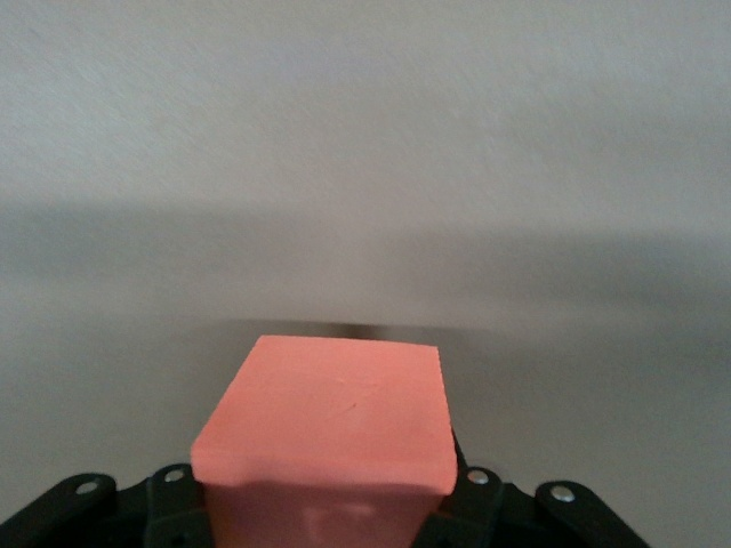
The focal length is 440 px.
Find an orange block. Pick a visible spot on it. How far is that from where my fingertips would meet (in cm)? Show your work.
Where the fingertips would meet: pixel (341, 446), depth ~ 16.4 cm
Orange block: pixel (323, 448), depth ~ 10.2 cm
Ahead = object depth - fingertip depth = 10.2 - 16.4 = -6.2 cm
Right of the fingertips ~ 0.0 cm
Down from the fingertips ~ -2.3 cm
Total distance = sqrt(ahead**2 + right**2 + down**2) = sqrt((-6.2)**2 + 0.0**2 + (-2.3)**2) = 6.6 cm
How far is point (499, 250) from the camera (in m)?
0.19
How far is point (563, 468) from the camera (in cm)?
21.6
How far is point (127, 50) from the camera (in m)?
0.17
